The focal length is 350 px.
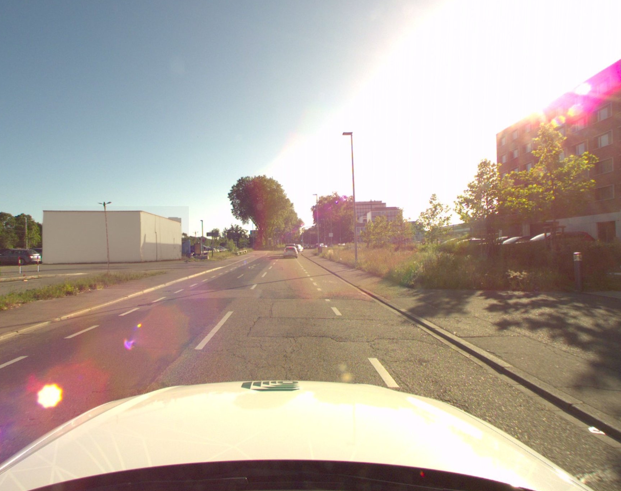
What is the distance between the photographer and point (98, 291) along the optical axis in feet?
37.4

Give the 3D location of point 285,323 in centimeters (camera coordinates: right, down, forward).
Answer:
(-52, 147, 663)

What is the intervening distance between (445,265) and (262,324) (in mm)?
10004

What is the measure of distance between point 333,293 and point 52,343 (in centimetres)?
746

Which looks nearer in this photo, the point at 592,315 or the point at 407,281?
the point at 592,315

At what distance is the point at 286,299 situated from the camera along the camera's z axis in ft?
32.0

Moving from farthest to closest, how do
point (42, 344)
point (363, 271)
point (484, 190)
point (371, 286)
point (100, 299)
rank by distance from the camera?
point (484, 190), point (363, 271), point (371, 286), point (100, 299), point (42, 344)

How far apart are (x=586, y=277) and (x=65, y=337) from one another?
14.9m

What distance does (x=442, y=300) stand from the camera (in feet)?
30.9

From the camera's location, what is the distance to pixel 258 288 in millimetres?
11906

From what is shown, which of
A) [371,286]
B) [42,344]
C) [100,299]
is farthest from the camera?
[371,286]

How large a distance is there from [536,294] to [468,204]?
47.3 feet

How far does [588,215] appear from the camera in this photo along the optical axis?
47.2 meters

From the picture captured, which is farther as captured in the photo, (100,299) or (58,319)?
(100,299)

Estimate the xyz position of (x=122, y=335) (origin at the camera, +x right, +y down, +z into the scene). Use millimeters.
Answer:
(-3306, 1547, 5669)

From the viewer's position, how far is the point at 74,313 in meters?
8.10

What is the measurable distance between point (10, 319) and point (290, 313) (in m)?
6.31

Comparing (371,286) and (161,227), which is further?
(161,227)

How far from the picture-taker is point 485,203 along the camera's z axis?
844 inches

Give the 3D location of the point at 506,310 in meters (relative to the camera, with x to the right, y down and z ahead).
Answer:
(4.08, 1.36, 8.02)

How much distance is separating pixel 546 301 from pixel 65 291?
13.8 m

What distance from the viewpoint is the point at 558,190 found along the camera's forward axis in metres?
16.6

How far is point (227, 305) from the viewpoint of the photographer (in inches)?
335
